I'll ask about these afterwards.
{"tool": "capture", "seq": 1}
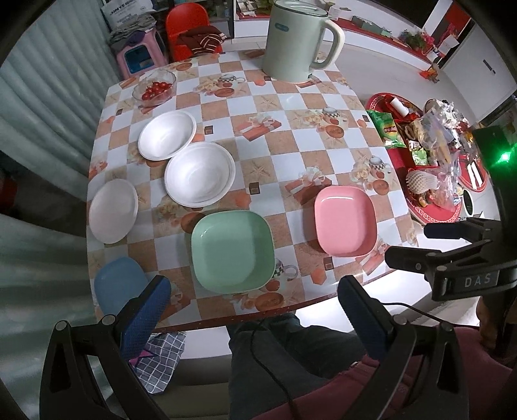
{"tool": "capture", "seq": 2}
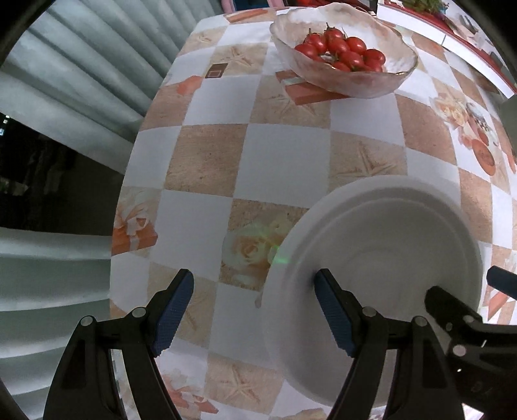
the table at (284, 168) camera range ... 13.7 cm
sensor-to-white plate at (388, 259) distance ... 11.3 cm
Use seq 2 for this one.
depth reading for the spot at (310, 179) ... 13.2 cm
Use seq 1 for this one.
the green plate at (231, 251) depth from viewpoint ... 36.1 cm
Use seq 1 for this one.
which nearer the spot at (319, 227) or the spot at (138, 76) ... the spot at (319, 227)
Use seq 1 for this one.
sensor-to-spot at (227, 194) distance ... 38.4 cm
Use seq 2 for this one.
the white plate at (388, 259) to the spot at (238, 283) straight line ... 10.8 cm
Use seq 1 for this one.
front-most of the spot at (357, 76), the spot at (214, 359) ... the spot at (214, 359)
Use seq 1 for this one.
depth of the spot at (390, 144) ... 55.3 cm
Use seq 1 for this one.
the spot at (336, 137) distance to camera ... 41.5 cm
